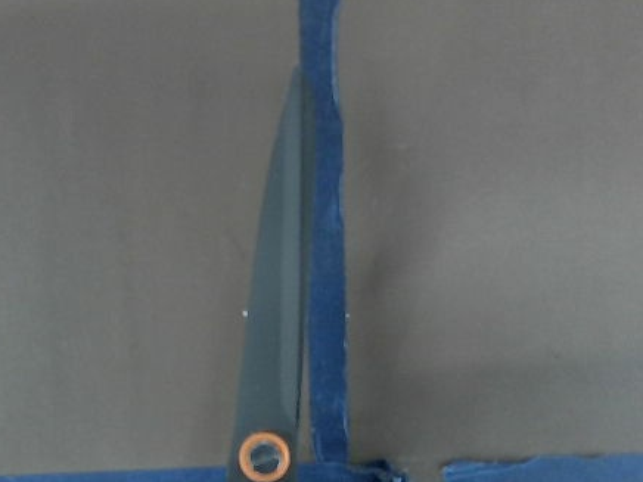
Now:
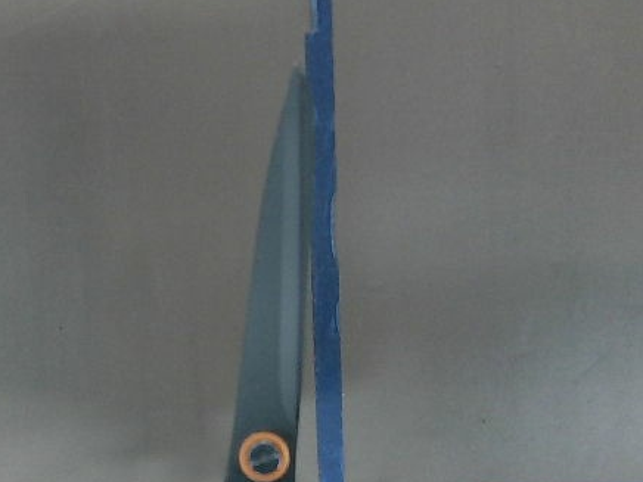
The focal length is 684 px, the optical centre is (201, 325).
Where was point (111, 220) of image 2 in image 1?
out of view
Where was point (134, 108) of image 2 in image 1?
out of view
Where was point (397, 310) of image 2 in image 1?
[430, 188]
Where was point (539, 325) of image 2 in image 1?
[640, 211]
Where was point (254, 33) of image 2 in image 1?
out of view
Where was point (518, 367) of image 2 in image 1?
[608, 276]
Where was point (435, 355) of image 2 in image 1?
[486, 258]
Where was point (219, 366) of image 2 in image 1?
[162, 273]
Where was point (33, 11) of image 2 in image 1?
out of view
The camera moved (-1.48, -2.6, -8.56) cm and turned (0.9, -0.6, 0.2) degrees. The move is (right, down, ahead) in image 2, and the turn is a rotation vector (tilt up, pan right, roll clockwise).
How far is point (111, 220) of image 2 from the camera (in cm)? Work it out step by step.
Same point in image 1: out of view, so can't triangulate
Depth by eye: about 25.6 cm
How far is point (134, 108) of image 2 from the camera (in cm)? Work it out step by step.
Same point in image 1: out of view, so can't triangulate
Depth by eye: about 25.1 cm
